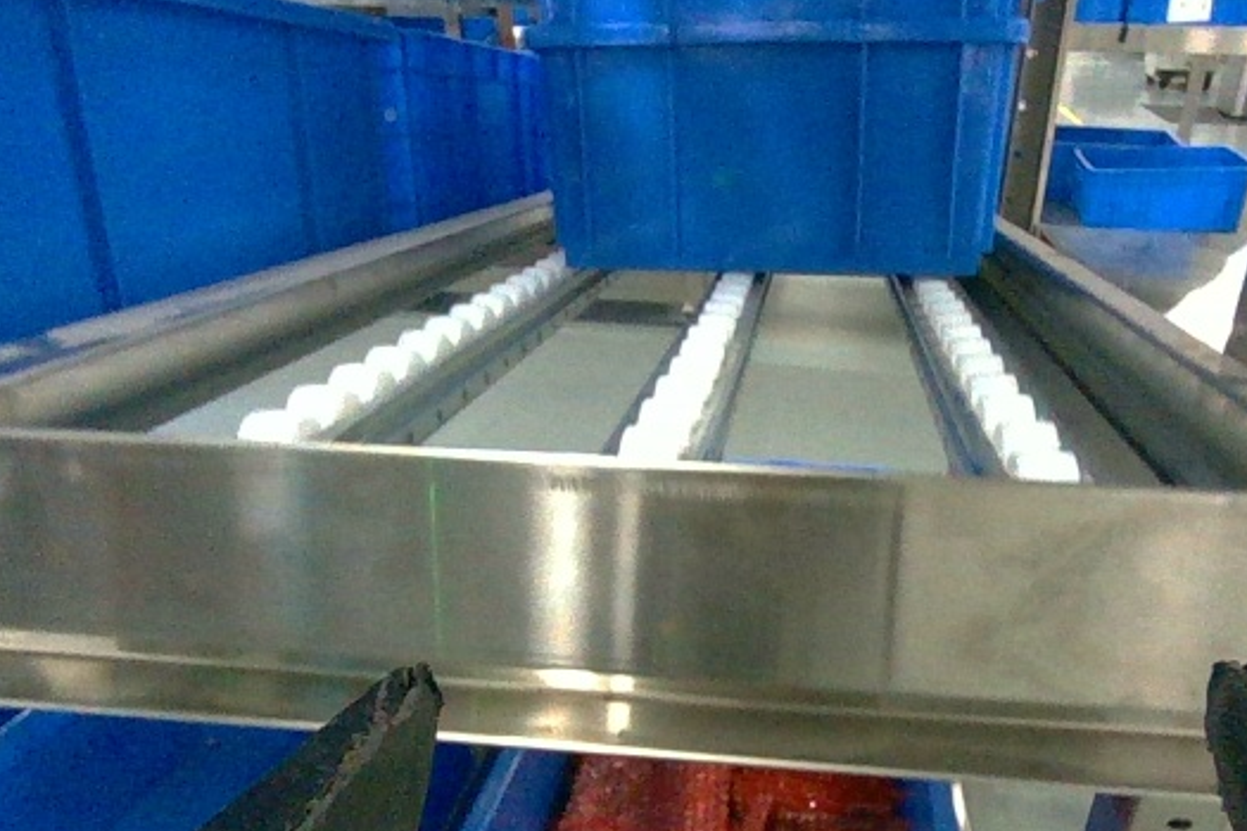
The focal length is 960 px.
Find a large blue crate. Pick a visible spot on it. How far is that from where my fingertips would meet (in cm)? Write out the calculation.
Where the fingertips would meet: pixel (815, 708), depth ≈ 10.1 cm
Large blue crate: pixel (780, 79), depth ≈ 66.5 cm
Forward = object depth - fingertip depth = 66.5 - 10.1 = 56.4 cm
Right of the fingertips ≈ 2.6 cm
Down from the fingertips ≈ -31.1 cm
Distance = √(forward² + right² + down²) = √(56.4² + 2.6² + (-31.1)²) = 64.5 cm
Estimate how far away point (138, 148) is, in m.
0.470
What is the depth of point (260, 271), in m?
0.584
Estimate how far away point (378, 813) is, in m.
0.086
